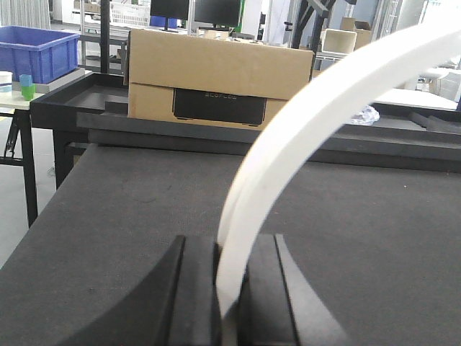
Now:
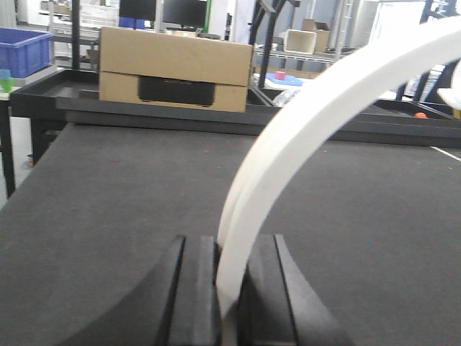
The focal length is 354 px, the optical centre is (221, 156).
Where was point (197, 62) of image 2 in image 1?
[243, 73]
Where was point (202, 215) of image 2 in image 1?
hidden
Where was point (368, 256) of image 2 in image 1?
out of view
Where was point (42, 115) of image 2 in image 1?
[66, 127]
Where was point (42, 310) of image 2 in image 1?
out of view
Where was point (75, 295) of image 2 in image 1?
out of view
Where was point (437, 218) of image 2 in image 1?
out of view
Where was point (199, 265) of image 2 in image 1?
moved
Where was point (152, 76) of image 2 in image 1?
[190, 88]
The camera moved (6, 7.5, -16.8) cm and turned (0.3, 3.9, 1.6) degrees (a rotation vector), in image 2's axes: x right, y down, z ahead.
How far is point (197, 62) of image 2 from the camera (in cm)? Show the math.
In image 1: (243, 73)
Lens distortion: small
With the camera's turn undone = (243, 73) rotated by (-0.3, -3.9, -1.6) degrees = (217, 75)
Shift in x = 217 - 197 = 20 px
Pixels from centre = 217 - 221 = -4 px
Depth = (focal length * move right - pixels from centre * move ahead) / shift = (354 * 6 - (-4) * (-16.8)) / 20 = (2124 - 67.2) / 20 = 2056.8 / 20 = 102.8 cm
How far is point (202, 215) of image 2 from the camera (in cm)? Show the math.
In image 1: hidden, so can't triangulate
Depth ≈ 66.5 cm
